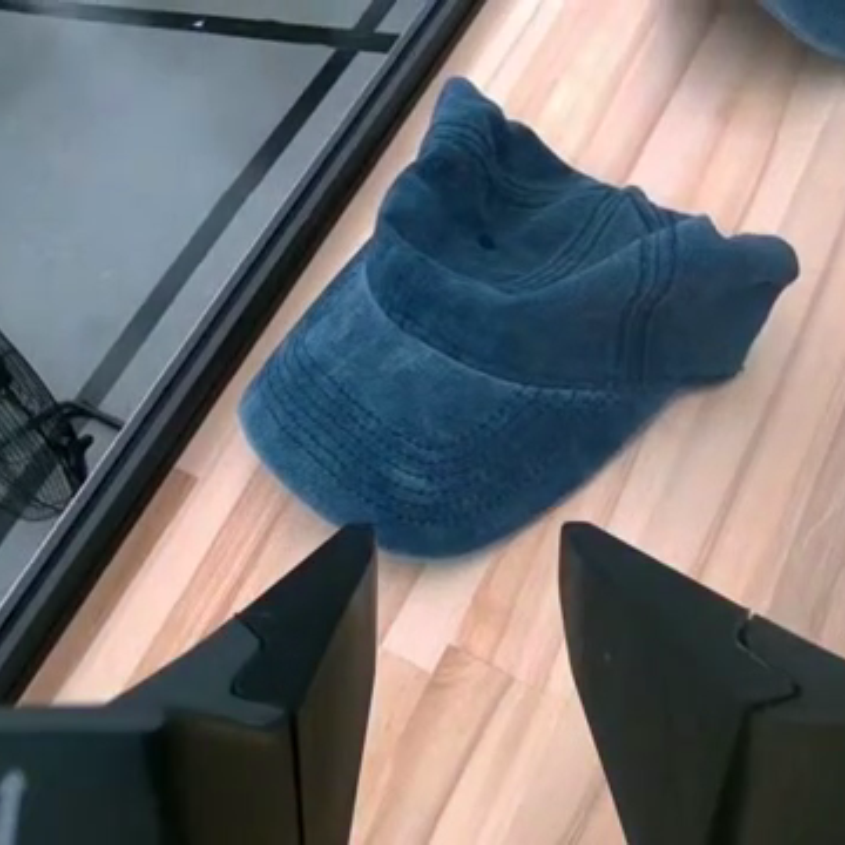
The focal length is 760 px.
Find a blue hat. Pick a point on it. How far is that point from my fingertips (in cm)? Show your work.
Where the fingertips would meet: at (473, 563), depth: about 11.0 cm
Blue hat: at (515, 322), depth: about 27.7 cm
Forward = object depth - fingertip depth = 27.7 - 11.0 = 16.7 cm
Right of the fingertips: about 3.1 cm
Down from the fingertips: about -5.8 cm
Straight-line distance = sqrt(forward^2 + right^2 + down^2) = sqrt(16.7^2 + 3.1^2 + (-5.8)^2) = 17.9 cm
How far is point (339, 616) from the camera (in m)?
0.08
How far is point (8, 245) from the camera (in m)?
2.02
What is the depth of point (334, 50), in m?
2.01
